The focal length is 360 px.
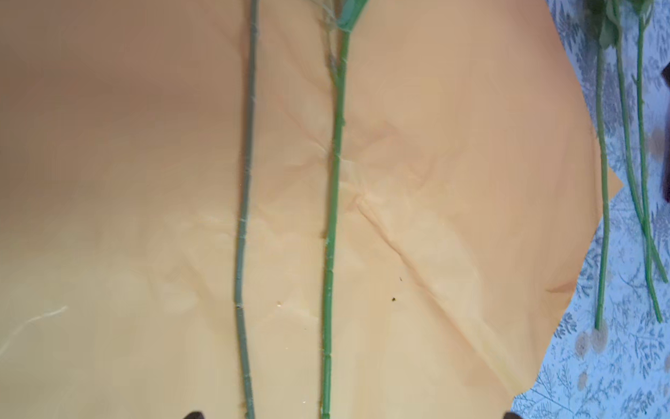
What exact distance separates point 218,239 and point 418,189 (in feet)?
0.470

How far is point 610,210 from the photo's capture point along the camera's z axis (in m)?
0.403

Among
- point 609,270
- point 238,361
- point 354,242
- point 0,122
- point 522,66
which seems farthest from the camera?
point 609,270

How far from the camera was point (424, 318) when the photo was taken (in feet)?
0.869

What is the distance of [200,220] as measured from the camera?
0.192m

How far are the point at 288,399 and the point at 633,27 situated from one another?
0.548 m

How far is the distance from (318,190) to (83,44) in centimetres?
13.0

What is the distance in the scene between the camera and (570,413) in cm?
36.5

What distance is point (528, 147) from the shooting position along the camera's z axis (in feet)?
1.070

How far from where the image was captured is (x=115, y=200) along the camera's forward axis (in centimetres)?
17.5

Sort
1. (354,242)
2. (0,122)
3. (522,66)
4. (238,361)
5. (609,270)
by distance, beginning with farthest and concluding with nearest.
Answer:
1. (609,270)
2. (522,66)
3. (354,242)
4. (238,361)
5. (0,122)

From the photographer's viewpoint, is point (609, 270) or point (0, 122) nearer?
point (0, 122)

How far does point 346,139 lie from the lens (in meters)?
0.234

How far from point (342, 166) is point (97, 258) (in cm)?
13.8

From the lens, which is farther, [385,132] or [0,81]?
[385,132]

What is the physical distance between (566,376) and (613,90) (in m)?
0.310

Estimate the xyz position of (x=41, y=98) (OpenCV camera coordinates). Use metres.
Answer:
(-0.126, -0.045, 0.163)

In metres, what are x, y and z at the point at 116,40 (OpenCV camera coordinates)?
(-0.101, -0.073, 0.176)

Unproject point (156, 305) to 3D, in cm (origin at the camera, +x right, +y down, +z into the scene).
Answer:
(-8.9, 4.5, 18.3)

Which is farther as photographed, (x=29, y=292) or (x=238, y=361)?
(x=238, y=361)

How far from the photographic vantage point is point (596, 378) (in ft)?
1.286

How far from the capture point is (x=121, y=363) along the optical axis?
0.175 metres

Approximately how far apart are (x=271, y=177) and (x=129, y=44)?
0.290 ft
